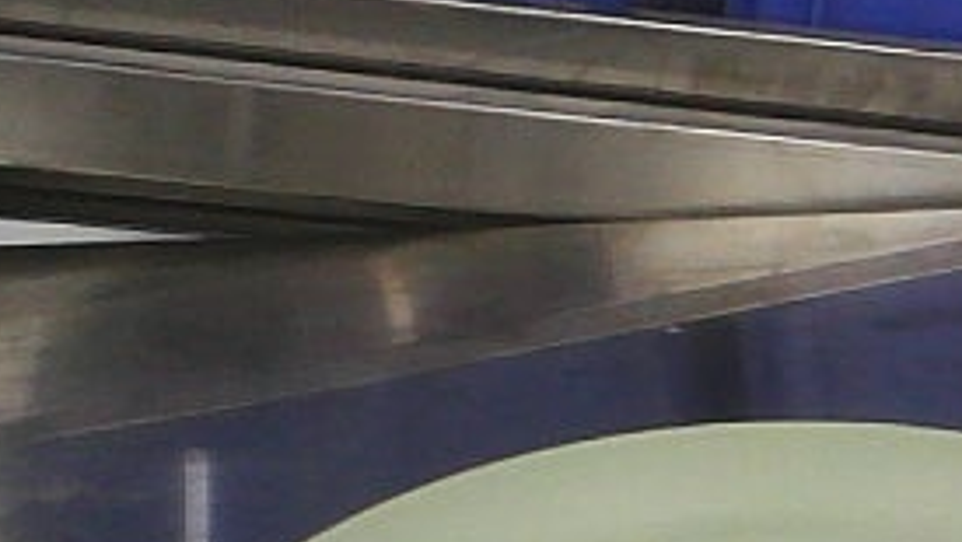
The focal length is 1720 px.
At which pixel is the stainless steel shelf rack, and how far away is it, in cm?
(187, 253), 66.8 cm
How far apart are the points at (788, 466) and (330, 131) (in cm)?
29.7
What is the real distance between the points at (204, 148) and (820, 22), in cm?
24.3
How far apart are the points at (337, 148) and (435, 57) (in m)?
0.061
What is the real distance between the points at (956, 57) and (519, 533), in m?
0.379
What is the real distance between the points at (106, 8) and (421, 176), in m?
0.133
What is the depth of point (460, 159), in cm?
61.6
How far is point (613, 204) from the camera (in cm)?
62.9
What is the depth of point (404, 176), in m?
0.616
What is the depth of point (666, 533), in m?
0.377
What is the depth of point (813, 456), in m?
0.381
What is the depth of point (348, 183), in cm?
61.6
